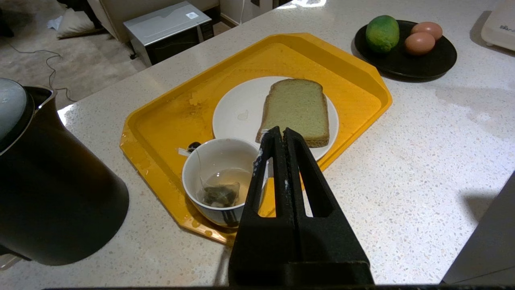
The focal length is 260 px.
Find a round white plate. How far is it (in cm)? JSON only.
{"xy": [237, 104], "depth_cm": 44.8}
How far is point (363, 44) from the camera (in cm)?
54.9
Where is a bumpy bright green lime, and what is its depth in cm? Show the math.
Location: (382, 28)
Edges: (365, 34), (399, 34)
Size in pixels = 399 - 365 = 34 px
Actual size ≈ 6.3 cm
Distance from the camera = focal length * actual size / size in pixels = 260 * 6.3 / 34 = 48.2 cm
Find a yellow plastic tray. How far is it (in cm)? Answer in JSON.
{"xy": [168, 116], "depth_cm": 45.2}
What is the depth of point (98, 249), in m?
0.322
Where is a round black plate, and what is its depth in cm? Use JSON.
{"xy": [406, 64], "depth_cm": 52.4}
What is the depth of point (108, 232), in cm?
32.5
